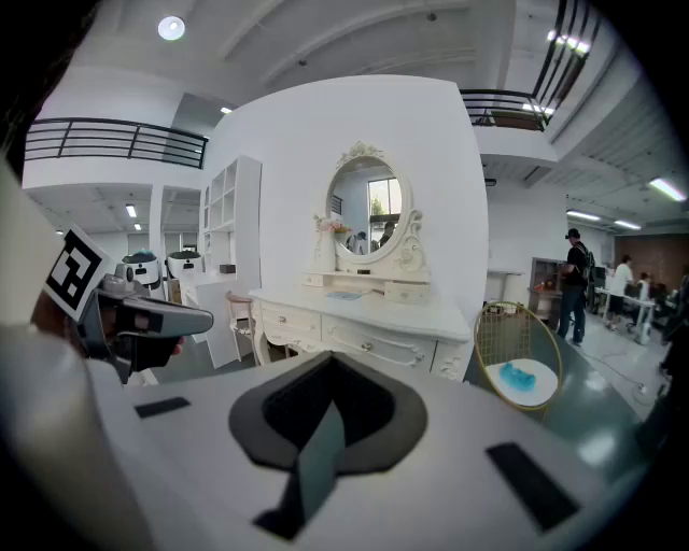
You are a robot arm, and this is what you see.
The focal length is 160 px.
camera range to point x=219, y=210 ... 1508 mm
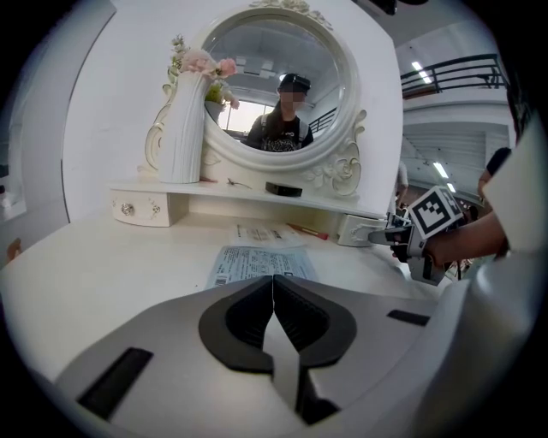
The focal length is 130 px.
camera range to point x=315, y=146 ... 317 mm
